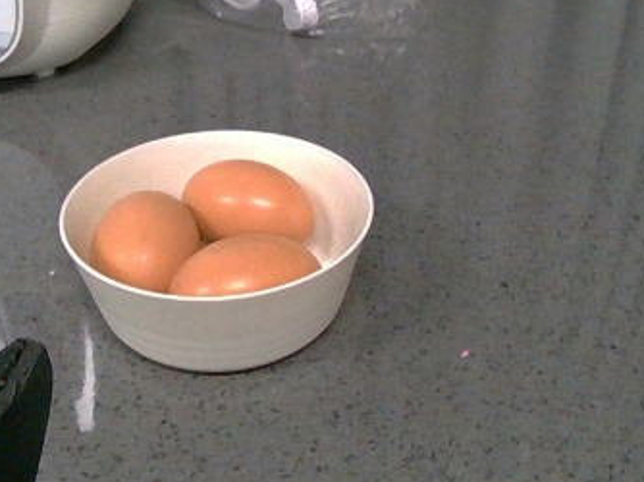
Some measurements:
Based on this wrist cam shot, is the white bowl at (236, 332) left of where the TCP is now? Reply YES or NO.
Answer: YES
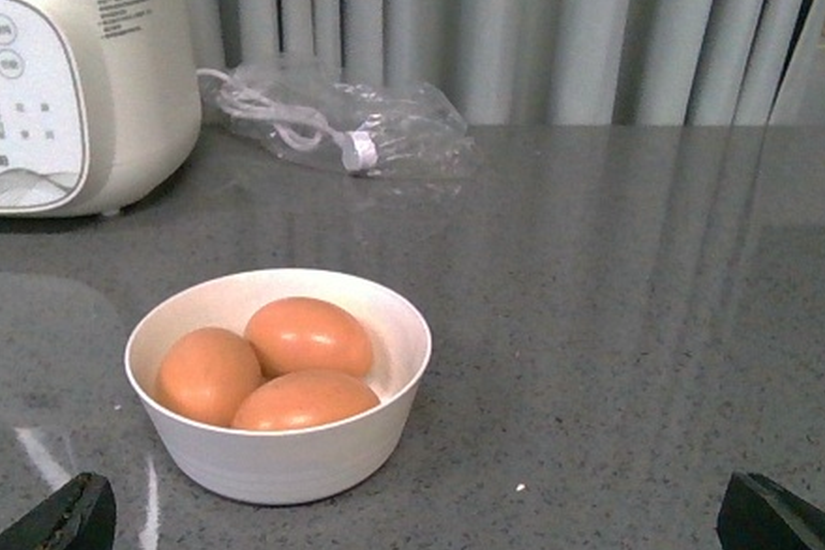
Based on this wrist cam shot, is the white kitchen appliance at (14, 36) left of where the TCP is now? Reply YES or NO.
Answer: YES
